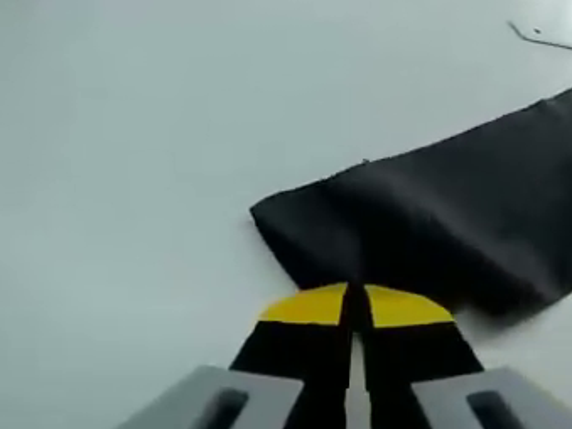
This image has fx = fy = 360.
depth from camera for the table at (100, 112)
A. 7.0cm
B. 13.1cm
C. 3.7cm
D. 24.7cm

D

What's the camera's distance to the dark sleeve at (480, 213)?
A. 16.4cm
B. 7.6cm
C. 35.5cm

A

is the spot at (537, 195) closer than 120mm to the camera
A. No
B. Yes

A

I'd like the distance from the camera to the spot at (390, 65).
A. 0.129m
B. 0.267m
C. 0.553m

B

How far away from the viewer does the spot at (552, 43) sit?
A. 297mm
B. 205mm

A

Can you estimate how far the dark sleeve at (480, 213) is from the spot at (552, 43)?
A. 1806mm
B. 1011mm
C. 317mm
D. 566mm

C

